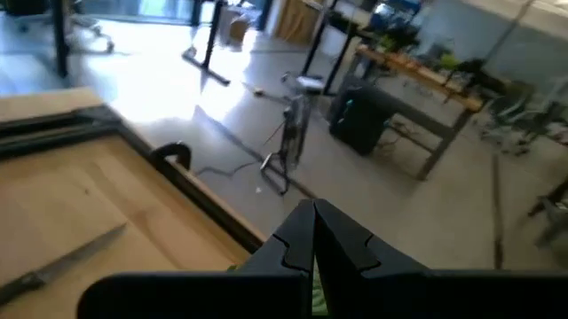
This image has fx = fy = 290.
From the camera's point of view, is the spot at column 203, row 21 or the spot at column 429, row 61 farther away? Use a full sentence. -> Depth comparison of the spot at column 429, row 61 and the spot at column 203, row 21: the farther is the spot at column 203, row 21.
How far does the spot at column 349, row 76 lie from the point of view of this shot? Use a full sentence. -> The estimated depth of the spot at column 349, row 76 from the camera is 2.93 meters.
How far into the scene is the spot at column 265, row 91, counting from the camera? Use a full sentence. -> The distance between the lens and the spot at column 265, row 91 is 3.28 meters.
